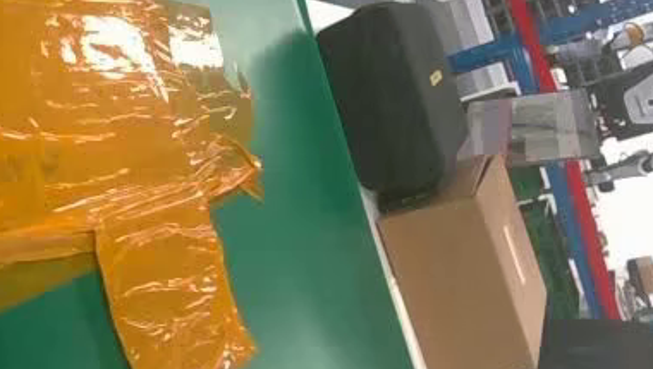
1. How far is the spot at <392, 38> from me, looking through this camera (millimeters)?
Approximately 813 millimeters.
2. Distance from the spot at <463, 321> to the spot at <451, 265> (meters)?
They're about 0.066 meters apart.
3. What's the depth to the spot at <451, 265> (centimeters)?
I'd estimate 84.8 centimeters.
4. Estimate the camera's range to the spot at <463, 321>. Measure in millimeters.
Depth: 858 millimeters.
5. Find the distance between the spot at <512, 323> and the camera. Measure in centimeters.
Estimated at 84.3 centimeters.
